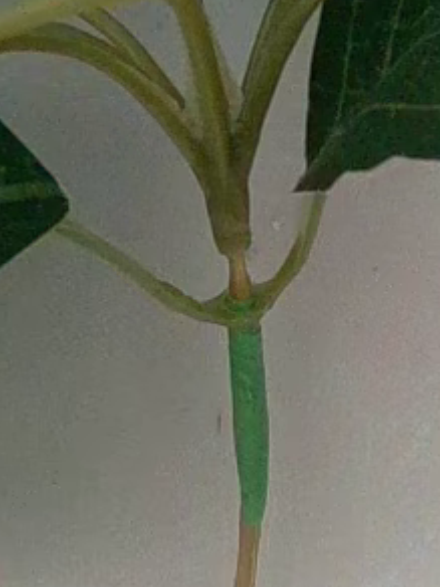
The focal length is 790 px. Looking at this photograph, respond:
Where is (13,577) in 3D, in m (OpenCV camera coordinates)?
(-0.032, 0.043, 0.126)

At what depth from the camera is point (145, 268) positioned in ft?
0.357

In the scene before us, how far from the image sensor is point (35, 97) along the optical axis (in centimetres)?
9.8

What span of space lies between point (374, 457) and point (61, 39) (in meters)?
0.079

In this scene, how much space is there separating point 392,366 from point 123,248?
0.045 m

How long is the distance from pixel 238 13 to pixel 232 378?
0.170ft

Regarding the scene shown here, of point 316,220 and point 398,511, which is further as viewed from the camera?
point 398,511

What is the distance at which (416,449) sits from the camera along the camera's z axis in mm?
128

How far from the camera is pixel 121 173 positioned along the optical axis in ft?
0.339

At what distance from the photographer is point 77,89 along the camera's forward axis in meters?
0.098

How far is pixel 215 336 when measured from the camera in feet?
0.375

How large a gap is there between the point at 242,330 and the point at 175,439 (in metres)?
0.020

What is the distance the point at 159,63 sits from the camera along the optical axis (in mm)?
97

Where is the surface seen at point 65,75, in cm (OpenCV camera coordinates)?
(-1.9, -2.7, 9.7)

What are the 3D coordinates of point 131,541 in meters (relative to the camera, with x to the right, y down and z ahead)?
(-0.014, 0.038, 0.126)

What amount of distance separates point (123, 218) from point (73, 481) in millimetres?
42

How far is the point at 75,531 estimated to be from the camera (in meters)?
0.124

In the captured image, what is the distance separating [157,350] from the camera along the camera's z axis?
0.375 feet
